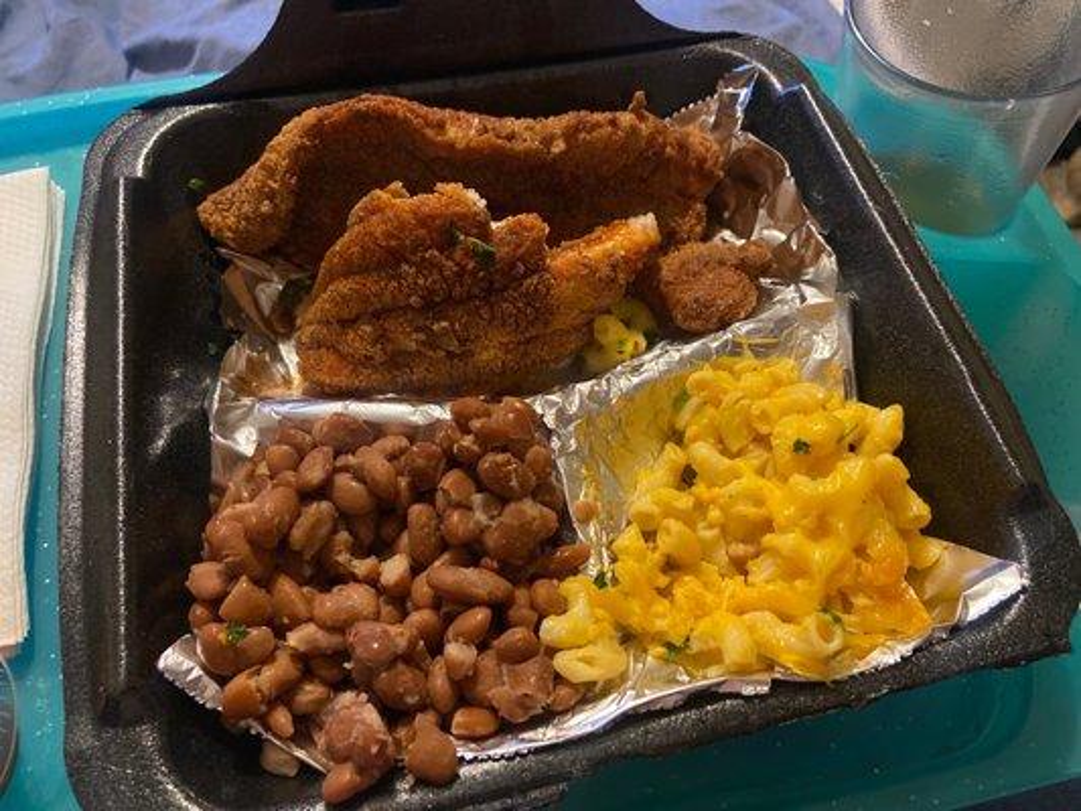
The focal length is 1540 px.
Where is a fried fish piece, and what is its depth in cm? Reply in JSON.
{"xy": [471, 157], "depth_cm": 42.3}
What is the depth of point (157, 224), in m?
0.423
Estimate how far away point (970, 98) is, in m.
0.433
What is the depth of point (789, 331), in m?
0.428
